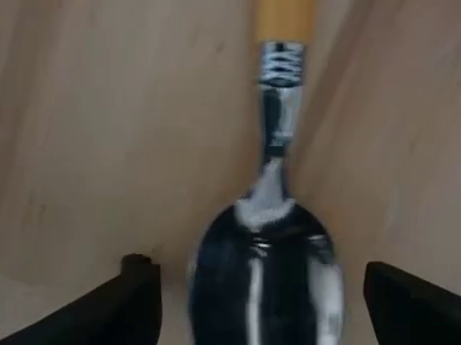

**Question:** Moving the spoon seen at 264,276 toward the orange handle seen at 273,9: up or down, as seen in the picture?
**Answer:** up

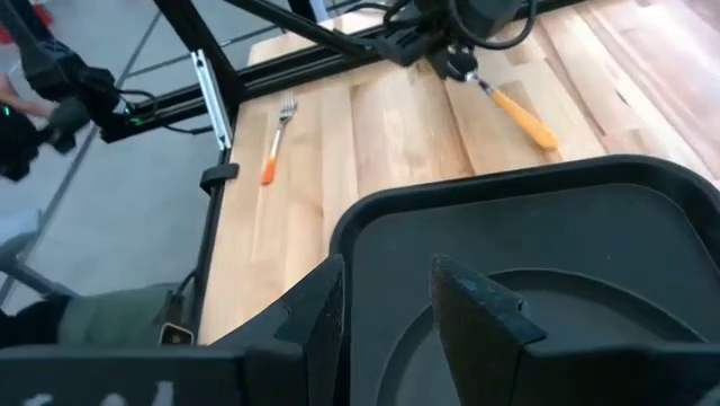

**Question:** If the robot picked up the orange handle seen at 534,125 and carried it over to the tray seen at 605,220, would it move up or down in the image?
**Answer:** down

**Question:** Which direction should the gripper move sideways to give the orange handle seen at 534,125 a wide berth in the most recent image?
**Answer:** left

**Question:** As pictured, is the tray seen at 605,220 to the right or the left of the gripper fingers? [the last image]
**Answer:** right

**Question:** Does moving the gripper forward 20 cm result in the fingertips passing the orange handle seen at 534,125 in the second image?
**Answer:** no

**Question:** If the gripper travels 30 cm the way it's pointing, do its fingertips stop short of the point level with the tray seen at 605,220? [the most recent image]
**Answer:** no

